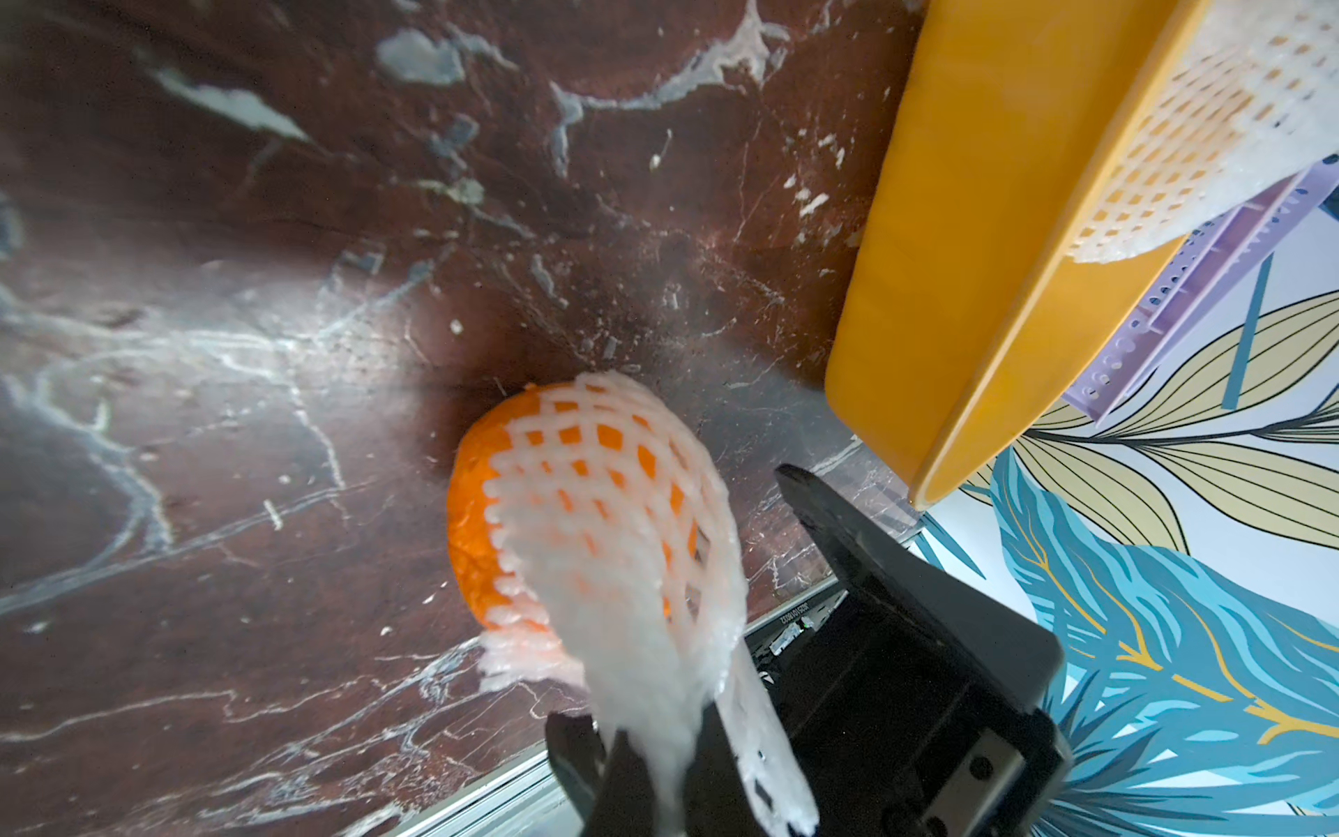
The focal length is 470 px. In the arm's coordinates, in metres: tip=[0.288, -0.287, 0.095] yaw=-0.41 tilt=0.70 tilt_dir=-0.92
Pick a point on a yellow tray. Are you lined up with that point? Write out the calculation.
Yellow tray: at (978, 321)
Going straight down, the gripper lands at: (515, 443)
Offset right in the picture ≈ 0.124 m
Offset up in the picture ≈ 0.025 m
Picture right, in the arm's axes = (cos(yaw), sin(yaw)) = (cos(-0.41), sin(-0.41)) = (0.917, -0.399)
Picture up, in the arm's axes = (-sin(yaw), cos(yaw)) = (0.399, 0.917)
Move = offset right * picture right + offset up * picture up = 0.124 * (0.917, -0.399) + 0.025 * (0.399, 0.917) = (0.124, -0.027) m
New position = tip + move = (0.288, -0.287) + (0.124, -0.027) = (0.412, -0.314) m
Distance to move = sqrt(0.124^2 + (-0.027)^2) = 0.127 m
Lined up (within 0.02 m)? 0.127 >= 0.02, so no
